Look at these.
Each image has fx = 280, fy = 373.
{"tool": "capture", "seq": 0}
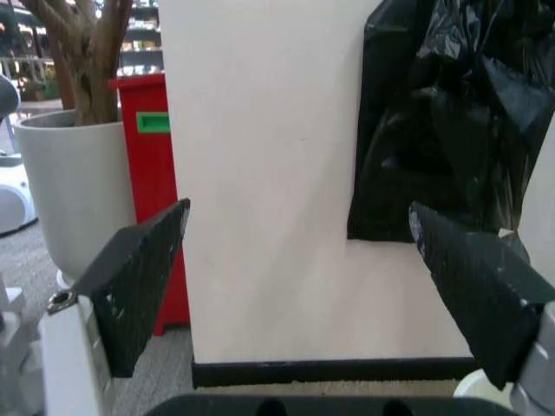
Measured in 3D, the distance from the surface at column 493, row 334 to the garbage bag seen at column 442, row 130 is 40.2 cm.
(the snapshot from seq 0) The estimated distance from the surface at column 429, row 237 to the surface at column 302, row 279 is 57.1 cm.
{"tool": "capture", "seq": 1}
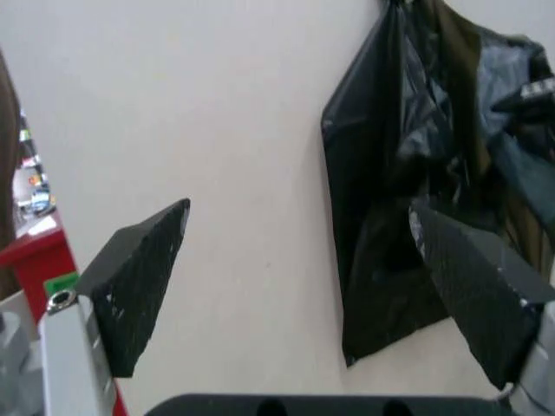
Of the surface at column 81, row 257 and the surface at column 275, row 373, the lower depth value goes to the surface at column 81, row 257.
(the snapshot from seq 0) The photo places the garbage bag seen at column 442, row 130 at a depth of 42.1 cm.
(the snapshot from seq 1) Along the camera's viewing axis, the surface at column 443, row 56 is 41.3 cm out.
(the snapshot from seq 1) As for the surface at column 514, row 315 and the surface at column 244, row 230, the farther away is the surface at column 244, row 230.
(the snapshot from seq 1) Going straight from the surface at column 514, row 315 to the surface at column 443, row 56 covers 42.5 cm.
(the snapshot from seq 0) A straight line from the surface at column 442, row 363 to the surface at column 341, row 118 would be 57.0 cm long.
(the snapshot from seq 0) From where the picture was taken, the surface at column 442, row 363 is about 73.8 cm away.
